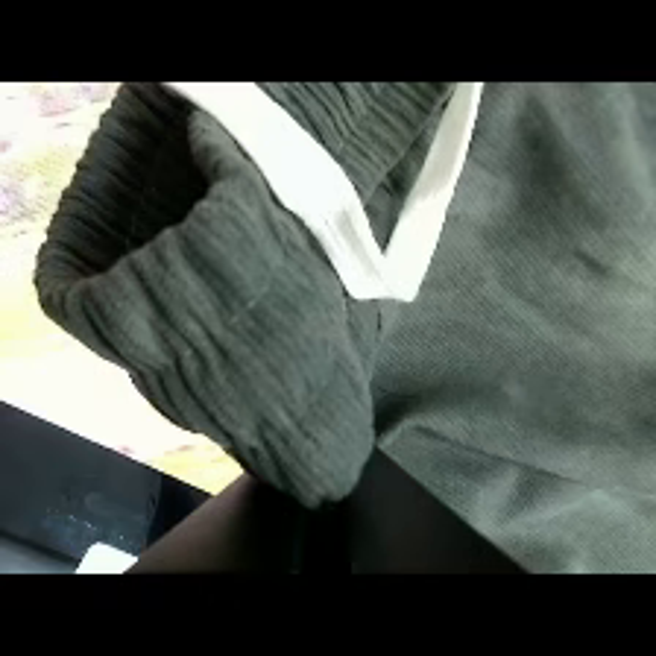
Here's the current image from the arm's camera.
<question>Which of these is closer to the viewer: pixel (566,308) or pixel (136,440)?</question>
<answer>pixel (566,308)</answer>
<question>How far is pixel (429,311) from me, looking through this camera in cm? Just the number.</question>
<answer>17.8</answer>
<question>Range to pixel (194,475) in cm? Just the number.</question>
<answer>22.5</answer>
